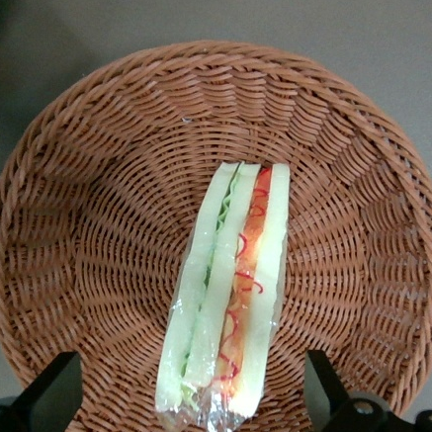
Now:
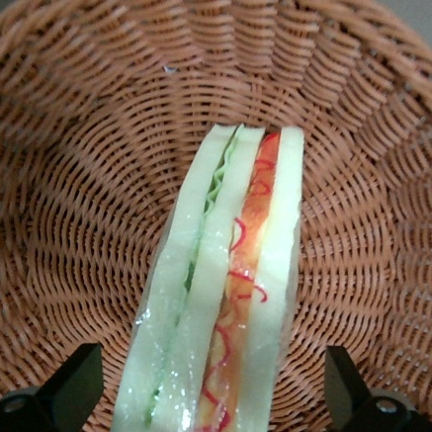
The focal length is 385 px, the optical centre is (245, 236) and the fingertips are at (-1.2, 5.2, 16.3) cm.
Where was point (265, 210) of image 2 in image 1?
[261, 227]
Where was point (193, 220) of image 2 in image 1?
[208, 236]
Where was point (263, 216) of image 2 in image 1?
[259, 232]
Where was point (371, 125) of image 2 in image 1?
[342, 159]
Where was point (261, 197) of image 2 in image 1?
[258, 217]
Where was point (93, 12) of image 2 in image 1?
[132, 86]
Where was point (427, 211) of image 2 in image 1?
[388, 224]
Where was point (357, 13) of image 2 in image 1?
[324, 84]
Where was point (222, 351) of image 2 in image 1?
[232, 326]
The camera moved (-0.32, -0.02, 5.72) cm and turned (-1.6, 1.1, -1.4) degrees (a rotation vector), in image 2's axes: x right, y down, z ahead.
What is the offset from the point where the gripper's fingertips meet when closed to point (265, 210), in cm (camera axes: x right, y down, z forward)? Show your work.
In image 1: (261, 227)
Lens distortion: small
Without the rotation = (261, 227) rotated by (1.6, -1.1, 1.4) degrees = (254, 217)
Parallax in x = 254 - 265 = -11 px
Pixels from centre = 254 - 245 = 9 px
Depth = (focal length * move right - pixels from centre * move ahead) / parallax = (385 * (-0.32) - 9 * 5.72) / (-11) = (-123.2 - 51.48) / (-11) = -174.68 / (-11) = 15.9 cm
Right of the camera = (x - centre x) * depth / focal length = (265 - 245) * 15.9 / 385 = 0.8 cm
Down from the camera = (y - centre y) * depth / focal length = (210 - 236) * 15.9 / 385 = -1.1 cm
From the fingertips = (right, down, depth) - fingertips = (0.8, -1.1, 15.9) - (-1.2, 5.2, 16.3) = (2.0, -6.3, -0.4) cm
Between the fingers? no
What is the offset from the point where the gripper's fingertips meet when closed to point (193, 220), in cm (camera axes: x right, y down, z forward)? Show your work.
In image 1: (208, 236)
Lens distortion: small
Without the rotation = (208, 236) rotated by (1.6, -1.1, 1.4) degrees = (201, 224)
Parallax in x = 201 - 193 = 8 px, too small to triangulate
Depth ≈ 15.2 cm
Right of the camera = (x - centre x) * depth / focal length = (193 - 245) * 15.2 / 385 = -2.1 cm
Down from the camera = (y - centre y) * depth / focal length = (220 - 236) * 15.2 / 385 = -0.6 cm
From the fingertips = (right, down, depth) - fingertips = (-2.1, -0.6, 15.2) - (-1.2, 5.2, 16.3) = (-0.9, -5.8, -1.1) cm
Between the fingers? no
